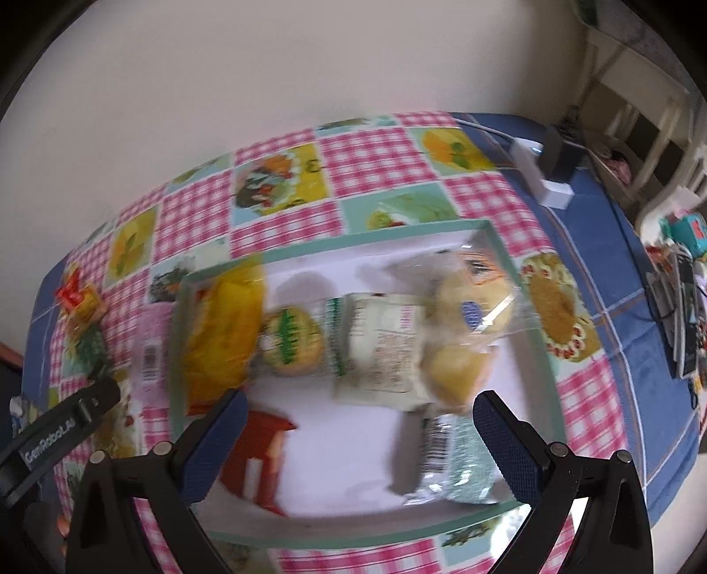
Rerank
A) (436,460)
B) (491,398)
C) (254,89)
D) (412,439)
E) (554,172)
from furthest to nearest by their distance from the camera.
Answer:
(254,89) > (554,172) > (412,439) > (436,460) > (491,398)

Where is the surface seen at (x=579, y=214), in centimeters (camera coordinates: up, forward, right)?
(12.7, 25.2, 28.9)

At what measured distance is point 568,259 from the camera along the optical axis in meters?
0.228

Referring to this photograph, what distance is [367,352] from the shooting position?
0.611 feet

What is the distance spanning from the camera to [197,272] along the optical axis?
0.715 ft

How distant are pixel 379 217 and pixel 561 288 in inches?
7.74

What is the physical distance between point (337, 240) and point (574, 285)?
0.241 metres

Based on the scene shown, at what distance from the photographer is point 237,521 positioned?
15.6cm

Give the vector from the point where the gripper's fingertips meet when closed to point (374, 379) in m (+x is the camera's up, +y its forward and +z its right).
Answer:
(-0.010, 0.054, 0.010)

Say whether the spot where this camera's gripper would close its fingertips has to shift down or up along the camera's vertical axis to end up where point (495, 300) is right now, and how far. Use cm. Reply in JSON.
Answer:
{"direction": "up", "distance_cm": 4.3}

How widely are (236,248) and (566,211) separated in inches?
15.66

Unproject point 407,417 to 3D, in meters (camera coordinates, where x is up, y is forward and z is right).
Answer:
(-0.076, 0.184, 0.036)

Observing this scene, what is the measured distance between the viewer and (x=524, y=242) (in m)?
0.234

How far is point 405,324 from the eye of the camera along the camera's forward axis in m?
0.192

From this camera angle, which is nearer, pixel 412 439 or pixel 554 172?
pixel 412 439

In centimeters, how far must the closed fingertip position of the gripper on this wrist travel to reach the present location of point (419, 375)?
6.6

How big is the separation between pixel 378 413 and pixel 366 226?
0.568 ft

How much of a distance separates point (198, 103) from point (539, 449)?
1.540 feet

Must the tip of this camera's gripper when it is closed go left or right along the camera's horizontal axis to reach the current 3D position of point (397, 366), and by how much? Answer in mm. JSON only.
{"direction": "right", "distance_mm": 25}

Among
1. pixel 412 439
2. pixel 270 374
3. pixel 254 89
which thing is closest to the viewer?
pixel 412 439

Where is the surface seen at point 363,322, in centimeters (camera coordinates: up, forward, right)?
(-0.8, 19.5, 0.4)

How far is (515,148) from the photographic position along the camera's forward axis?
28.5 centimetres

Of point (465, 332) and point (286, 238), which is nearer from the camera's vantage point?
point (465, 332)

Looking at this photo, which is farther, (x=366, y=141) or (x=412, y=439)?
(x=366, y=141)

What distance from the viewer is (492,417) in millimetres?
86

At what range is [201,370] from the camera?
0.510ft

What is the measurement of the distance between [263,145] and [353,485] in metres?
0.421
